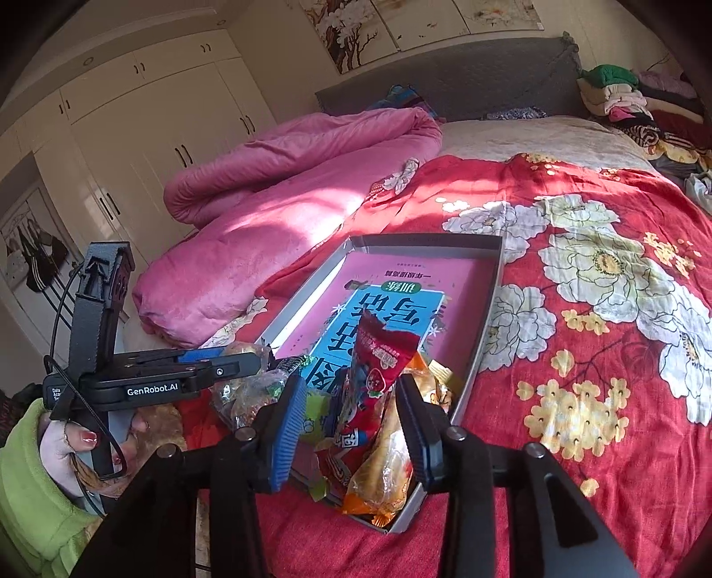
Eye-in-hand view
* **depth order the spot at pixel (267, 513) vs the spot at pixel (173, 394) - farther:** The spot at pixel (267, 513).
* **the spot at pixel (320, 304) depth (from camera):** 35 cm.
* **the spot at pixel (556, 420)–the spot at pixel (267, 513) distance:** 23 cm.
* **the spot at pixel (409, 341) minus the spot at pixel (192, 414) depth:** -16 cm.
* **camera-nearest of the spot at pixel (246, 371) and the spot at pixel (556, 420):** The spot at pixel (556, 420).
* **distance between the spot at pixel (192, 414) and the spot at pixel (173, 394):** 20 cm.
